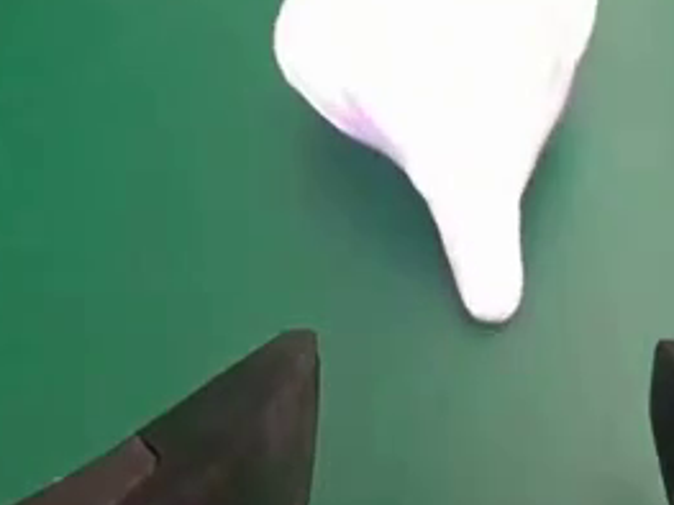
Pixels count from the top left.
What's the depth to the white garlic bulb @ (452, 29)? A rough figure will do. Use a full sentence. The camera's distance to the white garlic bulb @ (452, 29) comes out to 138 millimetres.
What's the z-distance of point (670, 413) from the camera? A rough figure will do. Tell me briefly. Point (670, 413) is at a depth of 97 millimetres.
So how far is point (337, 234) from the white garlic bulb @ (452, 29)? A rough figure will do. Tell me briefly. Point (337, 234) and the white garlic bulb @ (452, 29) are 51 millimetres apart.
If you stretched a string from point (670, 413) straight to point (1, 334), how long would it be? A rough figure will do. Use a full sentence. A string stretched from point (670, 413) to point (1, 334) would measure 135 millimetres.
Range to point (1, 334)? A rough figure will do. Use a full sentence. As far as I can tell, point (1, 334) is 178 millimetres from the camera.
